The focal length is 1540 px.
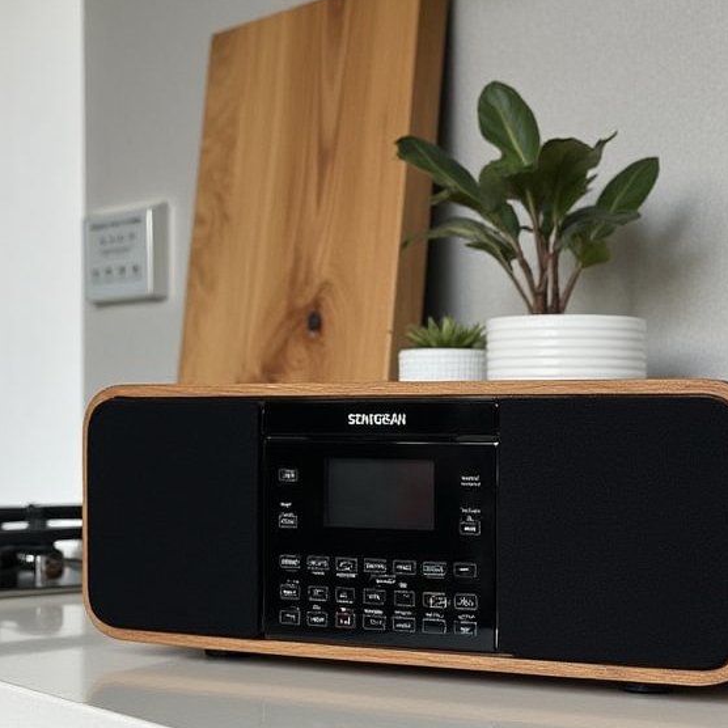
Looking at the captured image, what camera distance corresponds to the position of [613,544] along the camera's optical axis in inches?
32.2

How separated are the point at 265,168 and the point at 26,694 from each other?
0.83 metres

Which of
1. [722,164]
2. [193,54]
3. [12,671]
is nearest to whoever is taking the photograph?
[12,671]

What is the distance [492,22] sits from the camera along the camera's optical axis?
1423 mm

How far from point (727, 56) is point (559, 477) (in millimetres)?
506

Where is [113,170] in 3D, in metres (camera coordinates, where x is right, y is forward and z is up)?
(-0.31, 1.94, 0.24)

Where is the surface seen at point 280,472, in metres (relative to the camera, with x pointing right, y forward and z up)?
(-0.05, 0.94, -0.07)

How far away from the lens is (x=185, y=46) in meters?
1.82

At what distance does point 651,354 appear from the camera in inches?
49.6

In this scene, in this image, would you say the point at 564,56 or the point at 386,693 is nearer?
the point at 386,693

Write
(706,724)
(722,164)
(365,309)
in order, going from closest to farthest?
(706,724) < (722,164) < (365,309)

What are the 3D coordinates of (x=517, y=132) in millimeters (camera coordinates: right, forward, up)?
(117, 1170, 175)

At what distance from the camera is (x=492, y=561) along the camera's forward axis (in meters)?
0.86

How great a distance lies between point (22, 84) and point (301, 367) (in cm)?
87

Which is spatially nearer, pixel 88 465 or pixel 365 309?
pixel 88 465

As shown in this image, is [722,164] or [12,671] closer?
[12,671]

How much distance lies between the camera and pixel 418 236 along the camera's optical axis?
1.29 m

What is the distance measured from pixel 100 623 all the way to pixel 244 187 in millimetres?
702

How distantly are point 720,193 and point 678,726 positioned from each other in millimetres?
569

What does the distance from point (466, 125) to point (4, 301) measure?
37.1 inches

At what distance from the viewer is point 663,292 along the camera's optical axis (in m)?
1.24

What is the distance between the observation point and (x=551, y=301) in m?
1.22

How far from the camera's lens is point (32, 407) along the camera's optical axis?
6.84 feet
